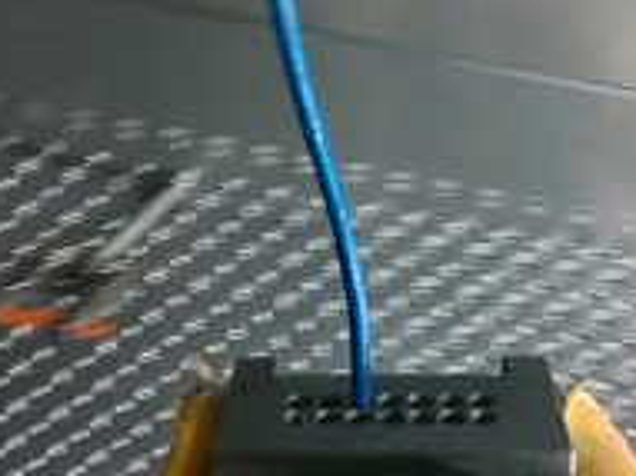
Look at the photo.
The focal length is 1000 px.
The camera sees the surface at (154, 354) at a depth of 19 inches.
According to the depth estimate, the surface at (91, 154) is 18 inches from the camera.
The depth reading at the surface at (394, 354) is 18 inches.
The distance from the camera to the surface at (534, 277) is 17 inches.
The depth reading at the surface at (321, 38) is 17 inches.
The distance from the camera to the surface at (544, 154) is 17 inches.
